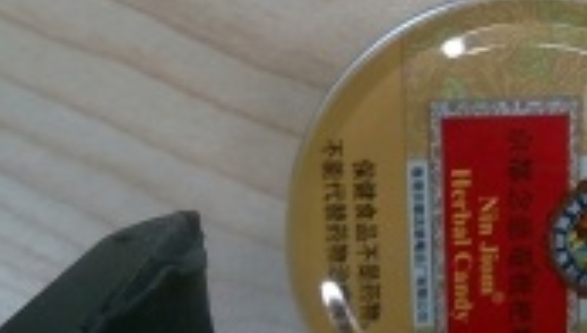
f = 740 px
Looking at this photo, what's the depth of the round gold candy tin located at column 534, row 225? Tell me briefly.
The round gold candy tin located at column 534, row 225 sits about 10.1 centimeters away.
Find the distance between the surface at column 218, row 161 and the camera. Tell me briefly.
Around 13.5 centimeters.
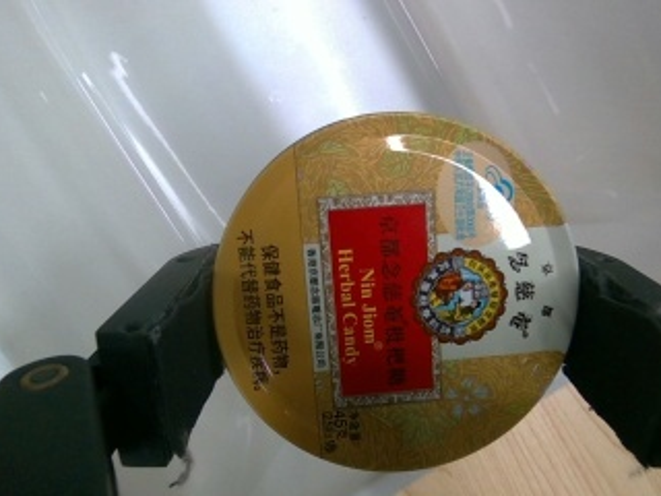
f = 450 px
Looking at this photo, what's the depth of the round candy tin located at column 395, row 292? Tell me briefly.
The round candy tin located at column 395, row 292 sits about 8.2 centimeters away.
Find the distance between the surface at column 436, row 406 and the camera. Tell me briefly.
Around 8.6 centimeters.
